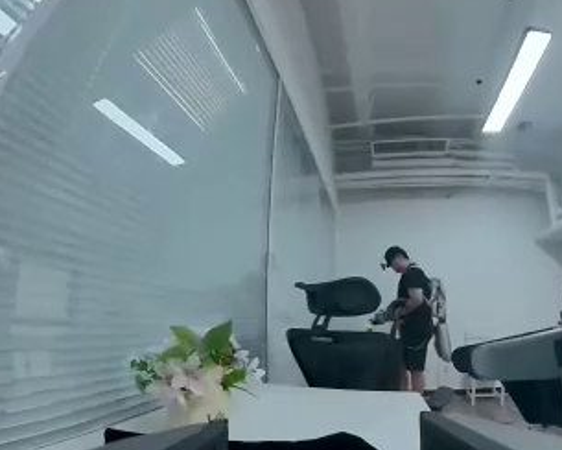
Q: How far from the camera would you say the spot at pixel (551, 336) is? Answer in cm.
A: Close to 12.3cm.
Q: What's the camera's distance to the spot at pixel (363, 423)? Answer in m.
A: I'd say 0.456m.
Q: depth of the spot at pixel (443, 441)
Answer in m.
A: Its depth is about 0.057m.
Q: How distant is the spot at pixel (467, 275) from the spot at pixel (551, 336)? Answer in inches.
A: approx 138.4in
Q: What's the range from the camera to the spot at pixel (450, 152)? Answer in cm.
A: About 309.9cm from the camera.
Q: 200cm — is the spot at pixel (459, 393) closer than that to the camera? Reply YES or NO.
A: NO
